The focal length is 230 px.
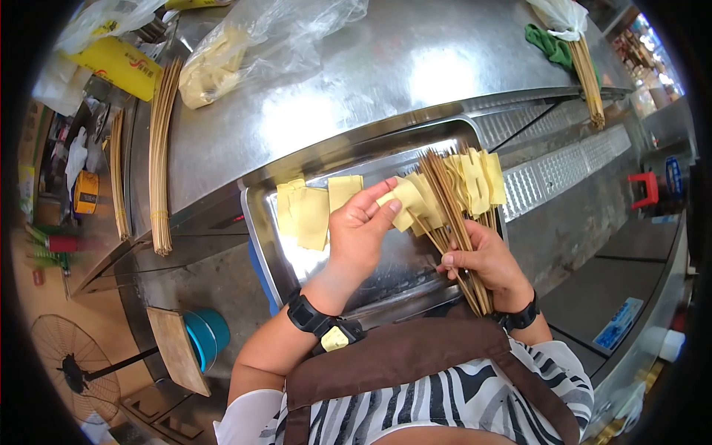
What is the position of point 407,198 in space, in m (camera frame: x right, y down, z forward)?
(0.057, -0.019, 0.263)

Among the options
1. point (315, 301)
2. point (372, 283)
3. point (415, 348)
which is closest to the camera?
point (415, 348)

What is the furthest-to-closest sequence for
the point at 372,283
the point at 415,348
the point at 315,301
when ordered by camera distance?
the point at 372,283, the point at 315,301, the point at 415,348

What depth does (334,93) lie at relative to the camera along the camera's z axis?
0.26m

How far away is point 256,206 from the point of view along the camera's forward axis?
32.5cm

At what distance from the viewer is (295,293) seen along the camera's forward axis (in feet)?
0.85

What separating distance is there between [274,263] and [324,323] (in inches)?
5.28

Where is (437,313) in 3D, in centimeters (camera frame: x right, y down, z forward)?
(11.6, 14.5, 30.1)

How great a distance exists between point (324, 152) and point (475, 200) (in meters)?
0.24

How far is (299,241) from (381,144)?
20.7cm

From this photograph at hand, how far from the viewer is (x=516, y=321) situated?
9.77 inches

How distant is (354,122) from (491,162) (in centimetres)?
21.6

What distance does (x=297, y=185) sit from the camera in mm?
354

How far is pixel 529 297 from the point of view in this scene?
0.792 feet

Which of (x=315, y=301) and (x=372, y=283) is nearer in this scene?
(x=315, y=301)

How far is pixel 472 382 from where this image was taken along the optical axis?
153 millimetres

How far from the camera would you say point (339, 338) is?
0.23 metres

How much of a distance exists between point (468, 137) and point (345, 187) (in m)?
0.22

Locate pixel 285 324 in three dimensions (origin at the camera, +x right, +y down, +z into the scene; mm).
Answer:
(-87, 132, 245)

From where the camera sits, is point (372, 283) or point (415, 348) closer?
point (415, 348)

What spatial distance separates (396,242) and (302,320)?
0.19m

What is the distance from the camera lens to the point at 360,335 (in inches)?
9.06
